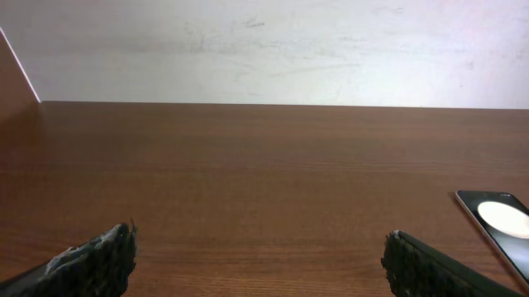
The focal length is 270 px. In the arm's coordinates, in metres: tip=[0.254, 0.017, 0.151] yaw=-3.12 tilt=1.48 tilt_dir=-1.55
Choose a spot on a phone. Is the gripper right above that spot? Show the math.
Phone: at (497, 210)
Where the gripper would land: below the image
Error right in the image ~ 0.281 m
Error up in the image ~ 0.175 m
Image right, in the arm's axes = (cos(yaw), sin(yaw)) = (cos(-3.12), sin(-3.12)) = (-1.000, -0.022)
Image up, in the arm's axes = (-sin(yaw), cos(yaw)) = (0.022, -1.000)
Move = error right * image right + error up * image up = 0.281 * (-1.000, -0.022) + 0.175 * (0.022, -1.000) = (-0.277, -0.181) m
New position = tip + move = (0.254, 0.017) + (-0.277, -0.181) = (-0.023, -0.164) m
Length of the move = sqrt((-0.277)**2 + (-0.181)**2) = 0.331 m
Lined up (within 0.02 m)? 0.331 >= 0.02, so no
